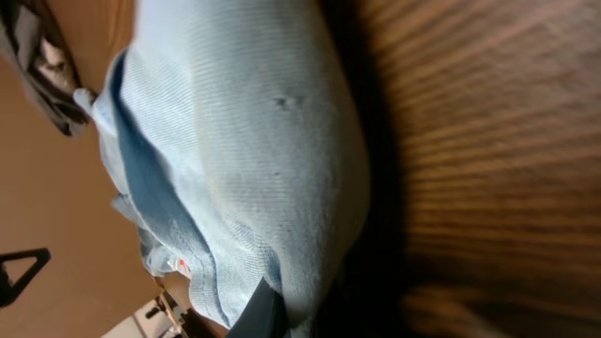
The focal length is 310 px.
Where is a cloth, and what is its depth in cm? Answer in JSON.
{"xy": [32, 43], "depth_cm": 41.4}
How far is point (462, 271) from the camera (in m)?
0.069
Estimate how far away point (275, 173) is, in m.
0.074
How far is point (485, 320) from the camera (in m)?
0.069
